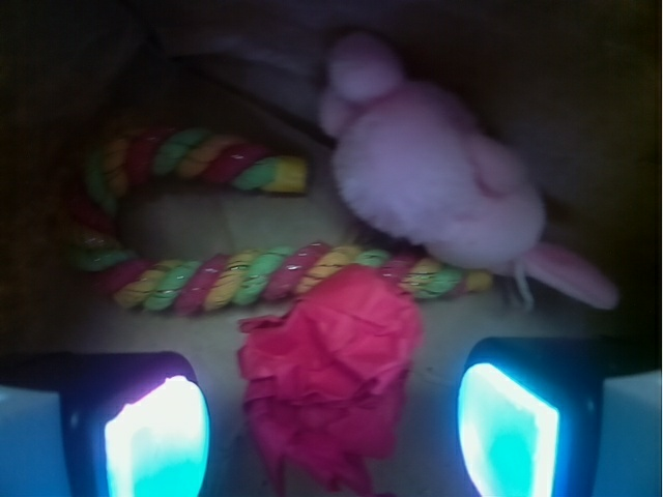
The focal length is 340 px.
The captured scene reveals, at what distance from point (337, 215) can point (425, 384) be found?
73 millimetres

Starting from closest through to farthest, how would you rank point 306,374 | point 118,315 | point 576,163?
point 306,374 → point 576,163 → point 118,315

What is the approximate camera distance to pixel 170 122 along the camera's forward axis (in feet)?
0.420

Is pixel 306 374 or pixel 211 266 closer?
pixel 306 374

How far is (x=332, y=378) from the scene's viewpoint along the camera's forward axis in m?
0.080

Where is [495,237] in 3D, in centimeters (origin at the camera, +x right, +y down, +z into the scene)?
(4.9, -0.4, 9.2)

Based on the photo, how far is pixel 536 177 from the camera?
11.4cm

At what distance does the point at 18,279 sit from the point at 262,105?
0.113 m

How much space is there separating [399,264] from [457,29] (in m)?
0.069

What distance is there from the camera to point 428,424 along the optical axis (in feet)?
0.423

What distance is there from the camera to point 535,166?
0.111 m

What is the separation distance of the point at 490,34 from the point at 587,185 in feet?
0.213

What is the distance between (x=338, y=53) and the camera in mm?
85

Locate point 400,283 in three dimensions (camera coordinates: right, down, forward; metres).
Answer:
(0.029, 0.010, 0.114)

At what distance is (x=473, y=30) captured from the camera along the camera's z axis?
7.8 centimetres

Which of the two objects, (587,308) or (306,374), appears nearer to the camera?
(306,374)

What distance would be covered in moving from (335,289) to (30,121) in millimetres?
103

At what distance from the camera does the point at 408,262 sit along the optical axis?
0.378ft

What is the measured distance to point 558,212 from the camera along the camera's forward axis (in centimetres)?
12.1

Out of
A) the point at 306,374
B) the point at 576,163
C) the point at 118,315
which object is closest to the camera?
the point at 306,374

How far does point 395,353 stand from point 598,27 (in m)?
0.087

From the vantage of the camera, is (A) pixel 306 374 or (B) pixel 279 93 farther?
(B) pixel 279 93

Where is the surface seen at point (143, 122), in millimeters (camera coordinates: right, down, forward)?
(-62, -47, 121)
